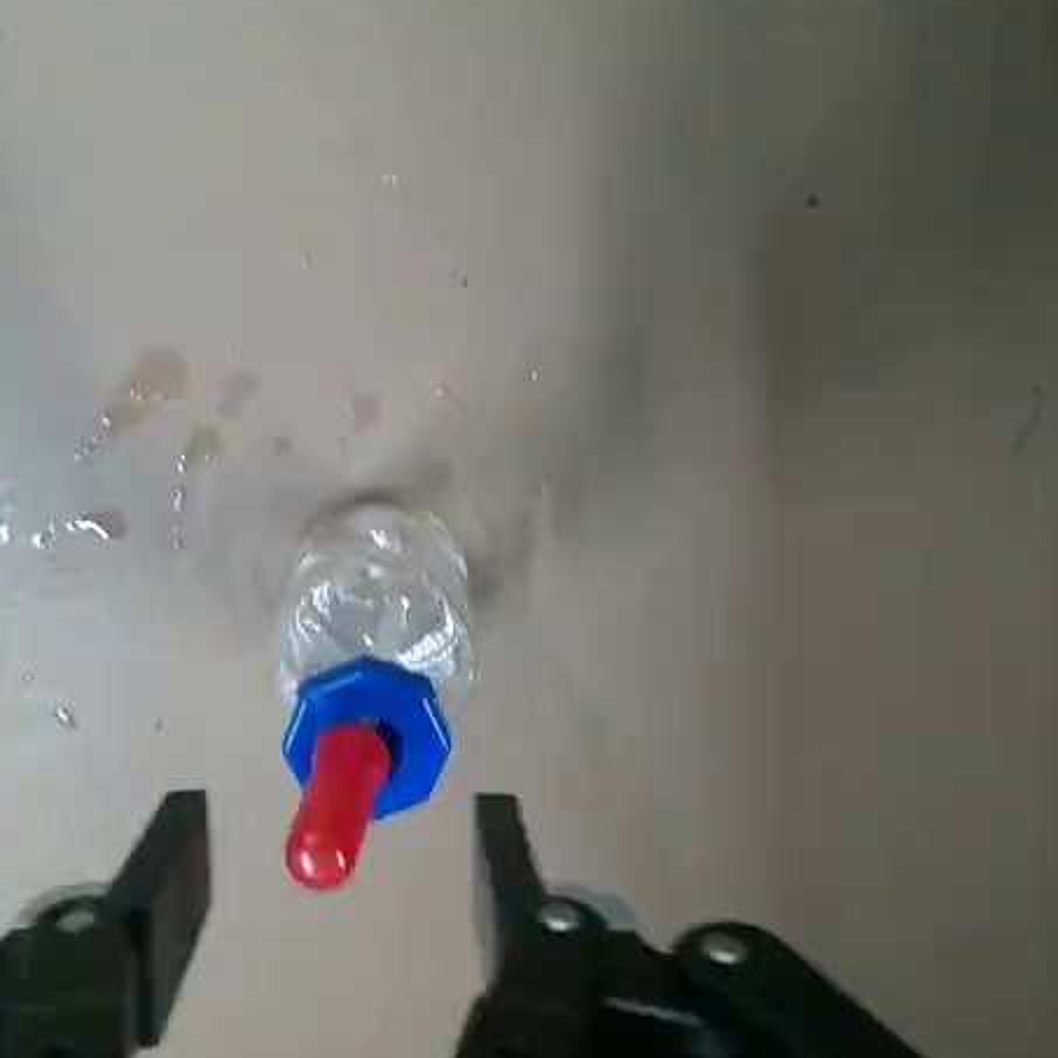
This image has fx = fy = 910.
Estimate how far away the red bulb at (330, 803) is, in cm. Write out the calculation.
Real span ≈ 1.4 cm
Endpoints: (302, 794), (373, 817)
Span in pixels = √((373 - 302)² + (817 - 794)²) = 75 px
Depth = focal length × real span / span in pixels = 910 × 1.4 / 75 = 17.0 cm
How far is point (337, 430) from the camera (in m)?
0.28
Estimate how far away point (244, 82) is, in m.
0.26
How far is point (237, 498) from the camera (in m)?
0.29
